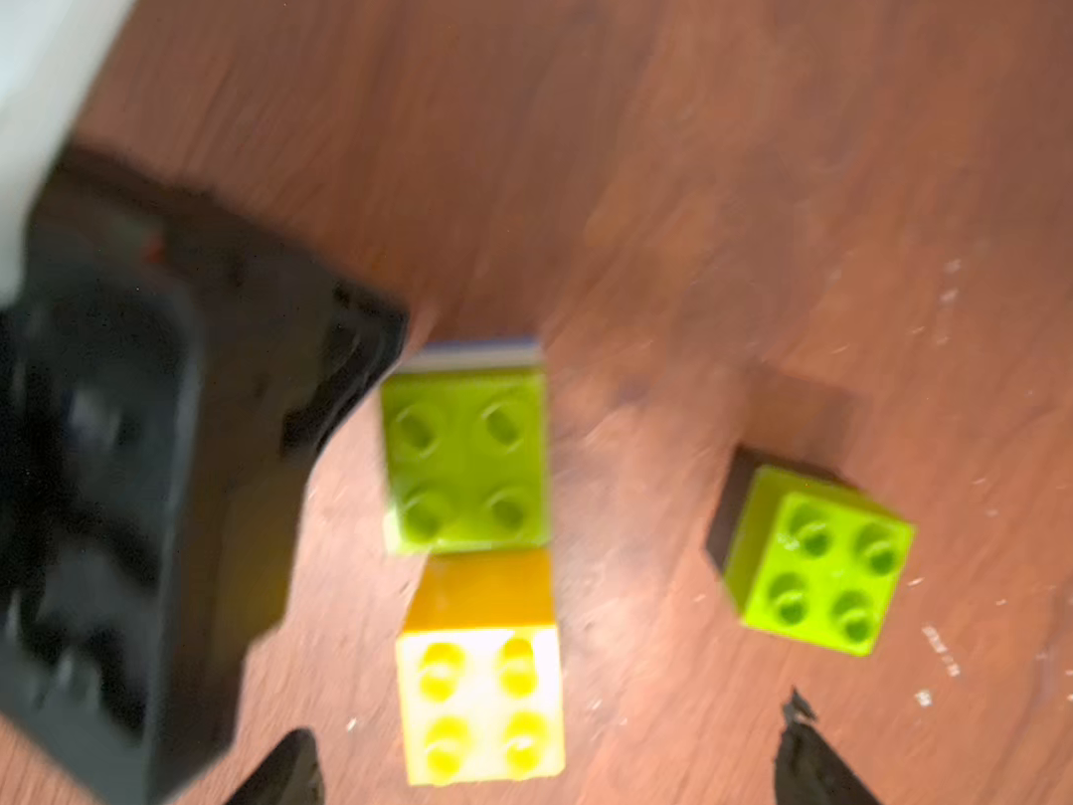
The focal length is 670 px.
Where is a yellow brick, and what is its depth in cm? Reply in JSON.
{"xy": [477, 649], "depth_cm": 12.9}
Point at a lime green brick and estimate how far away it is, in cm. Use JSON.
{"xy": [463, 425], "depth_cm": 12.8}
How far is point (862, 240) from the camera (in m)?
0.180
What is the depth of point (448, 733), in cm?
13.2
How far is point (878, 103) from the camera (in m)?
0.175
